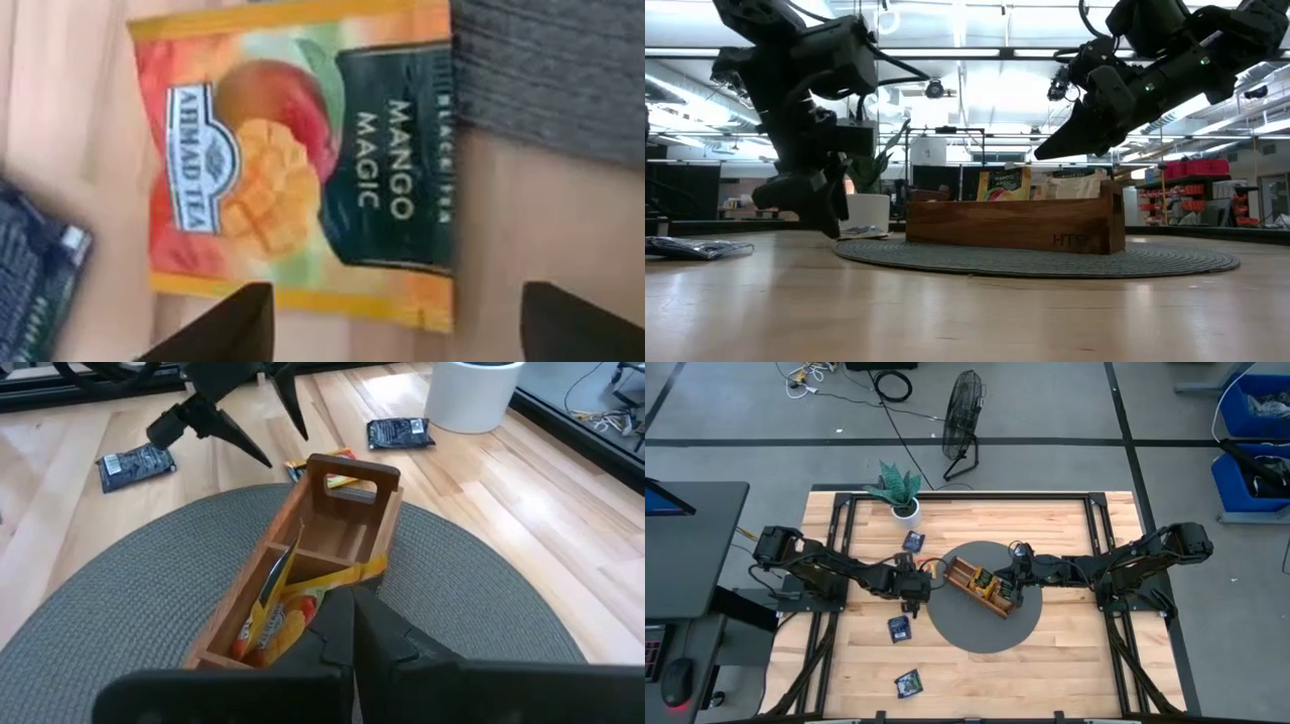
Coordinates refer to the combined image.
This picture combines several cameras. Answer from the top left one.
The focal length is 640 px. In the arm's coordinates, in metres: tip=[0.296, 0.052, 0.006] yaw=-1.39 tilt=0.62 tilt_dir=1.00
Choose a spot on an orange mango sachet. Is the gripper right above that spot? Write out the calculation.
Orange mango sachet: pixel (299, 148)
Spot straight below the gripper: (431, 307)
Gap right in the picture ~ -0.026 m
Gap up in the picture ~ 0.031 m
Picture right, in the arm's axes = (cos(yaw), sin(yaw)) = (cos(-1.39), sin(-1.39)) = (0.180, -0.984)
Picture up, in the arm's axes = (-sin(yaw), cos(yaw)) = (0.984, 0.180)
Move = gap right * picture right + gap up * picture up = -0.026 * (0.180, -0.984) + 0.031 * (0.984, 0.180) = (0.026, 0.031) m
Target = tip + move = (0.296, 0.052) + (0.026, 0.031) = (0.322, 0.083) m
Distance to move = sqrt(0.026**2 + 0.031**2) = 0.040 m
Lined up (within 0.02 m)? 0.040 >= 0.02, so no
